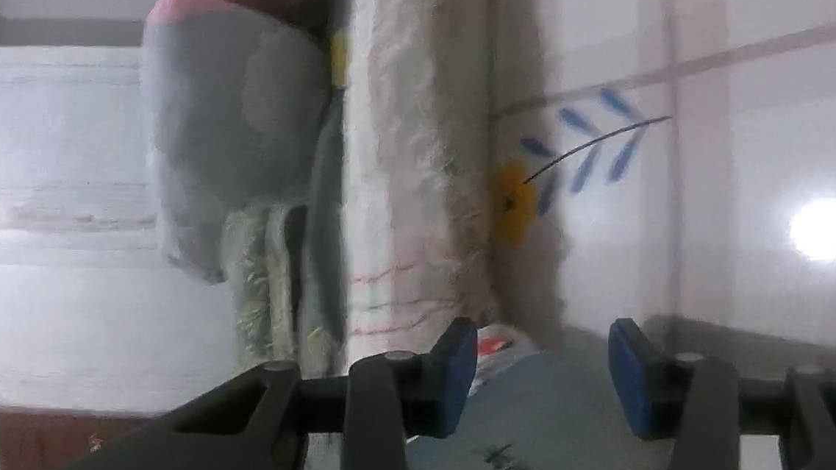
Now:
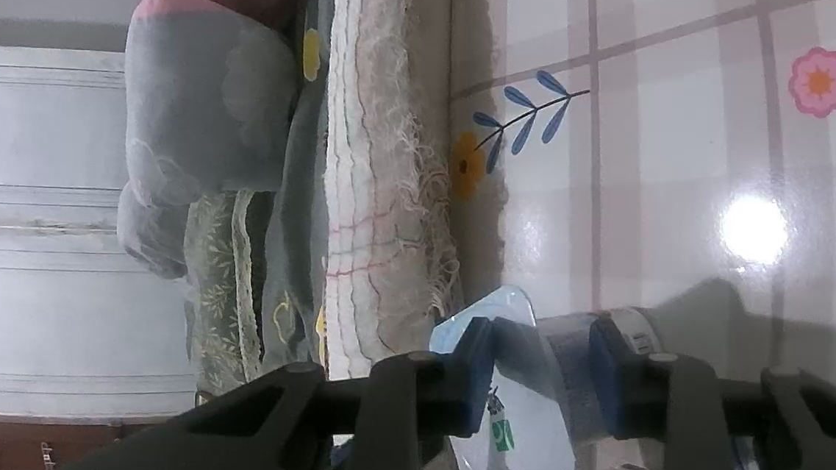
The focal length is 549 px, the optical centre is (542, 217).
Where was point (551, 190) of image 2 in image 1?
[616, 247]
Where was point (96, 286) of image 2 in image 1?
[147, 281]
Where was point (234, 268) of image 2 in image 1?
[269, 286]
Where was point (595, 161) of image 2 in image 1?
[677, 216]
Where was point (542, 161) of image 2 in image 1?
[608, 206]
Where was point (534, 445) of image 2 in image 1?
out of view
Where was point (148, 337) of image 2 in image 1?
[199, 331]
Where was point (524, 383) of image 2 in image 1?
out of view
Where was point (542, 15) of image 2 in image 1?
[602, 15]
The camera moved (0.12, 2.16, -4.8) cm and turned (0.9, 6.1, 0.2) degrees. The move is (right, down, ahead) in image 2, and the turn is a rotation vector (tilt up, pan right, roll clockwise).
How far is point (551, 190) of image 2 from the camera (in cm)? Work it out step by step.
In image 1: (616, 247)
Lens distortion: small
Corrected for the turn = (616, 247) rotated by (-0.9, -6.1, -0.2) degrees = (557, 255)
Parallax in y = 255 - 190 = 65 px
Pixels from centre = 255 - 217 = 38 px
Depth = (focal length × move down - pixels from centre × move ahead) / parallax = (549 × 2.16 - 38 × (-4.8)) / 65 = (1185.84 - (-182.4)) / 65 = 1368.24 / 65 = 21.0 cm
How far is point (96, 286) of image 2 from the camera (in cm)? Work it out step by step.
In image 1: (147, 281)
Lens distortion: too large to triangulate
Depth by eye ≈ 208.5 cm
